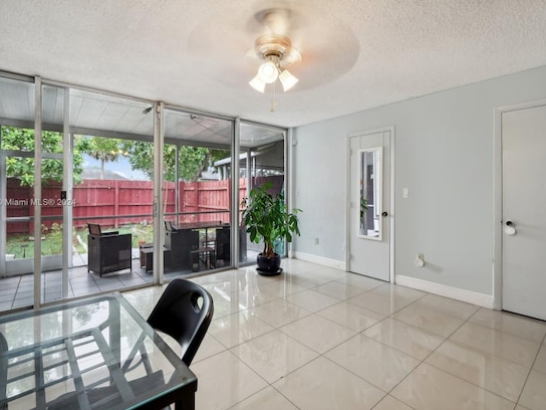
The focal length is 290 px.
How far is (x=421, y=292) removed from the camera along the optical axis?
142 inches

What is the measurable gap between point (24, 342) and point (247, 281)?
298 cm

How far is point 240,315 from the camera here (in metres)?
2.93

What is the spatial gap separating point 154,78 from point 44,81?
115 centimetres

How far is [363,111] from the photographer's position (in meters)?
4.27

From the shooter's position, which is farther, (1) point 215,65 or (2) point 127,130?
(2) point 127,130

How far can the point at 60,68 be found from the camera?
277cm

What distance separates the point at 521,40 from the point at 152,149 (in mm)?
3988

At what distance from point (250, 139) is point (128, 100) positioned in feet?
7.32

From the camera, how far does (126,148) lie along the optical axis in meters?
3.83

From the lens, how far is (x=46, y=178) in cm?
311

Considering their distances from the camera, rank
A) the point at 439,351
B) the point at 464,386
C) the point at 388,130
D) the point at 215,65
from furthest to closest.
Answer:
the point at 388,130, the point at 215,65, the point at 439,351, the point at 464,386

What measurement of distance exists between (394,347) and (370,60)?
251 cm

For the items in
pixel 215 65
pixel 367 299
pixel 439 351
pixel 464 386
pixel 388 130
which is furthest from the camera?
pixel 388 130

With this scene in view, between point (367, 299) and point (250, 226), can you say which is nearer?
point (367, 299)

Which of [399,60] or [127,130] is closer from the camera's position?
[399,60]

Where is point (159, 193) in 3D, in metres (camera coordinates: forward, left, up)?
(3.85, 1.54, 0.16)

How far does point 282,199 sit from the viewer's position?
4975 millimetres

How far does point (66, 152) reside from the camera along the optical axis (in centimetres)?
319

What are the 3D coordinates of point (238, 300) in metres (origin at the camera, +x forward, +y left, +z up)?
(3.31, 0.40, -1.11)

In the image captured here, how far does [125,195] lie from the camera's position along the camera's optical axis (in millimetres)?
3826

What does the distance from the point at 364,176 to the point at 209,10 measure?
3.13 metres

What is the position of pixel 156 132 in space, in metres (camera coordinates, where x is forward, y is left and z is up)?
(3.79, 1.56, 0.97)
